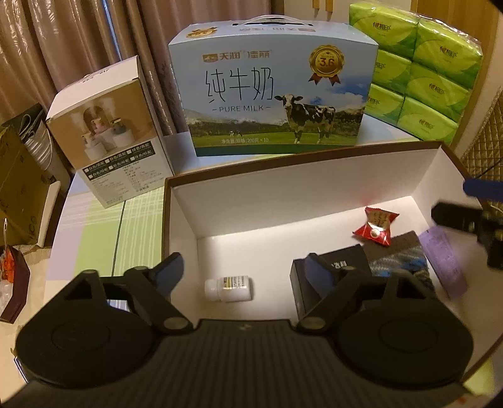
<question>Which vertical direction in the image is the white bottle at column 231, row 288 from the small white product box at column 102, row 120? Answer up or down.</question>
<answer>down</answer>
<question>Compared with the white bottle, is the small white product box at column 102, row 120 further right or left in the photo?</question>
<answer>left</answer>
